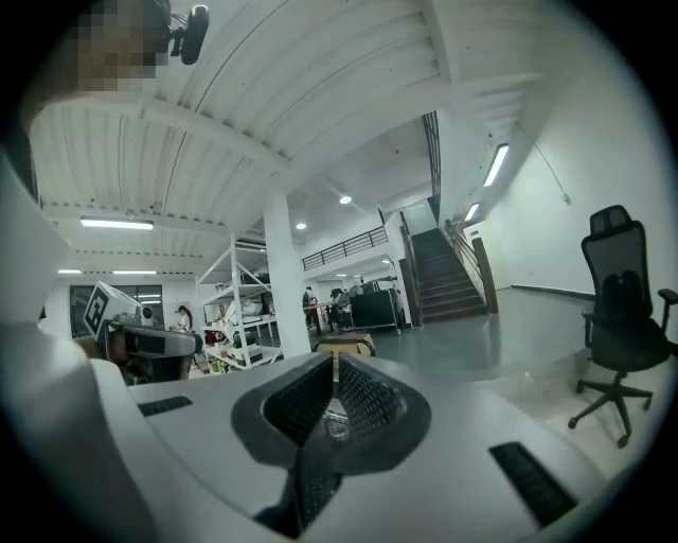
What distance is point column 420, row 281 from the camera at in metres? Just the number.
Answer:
3.74
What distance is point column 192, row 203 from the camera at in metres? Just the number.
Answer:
1.86
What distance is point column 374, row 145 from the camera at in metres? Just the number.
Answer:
4.33
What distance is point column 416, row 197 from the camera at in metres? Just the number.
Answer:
7.31
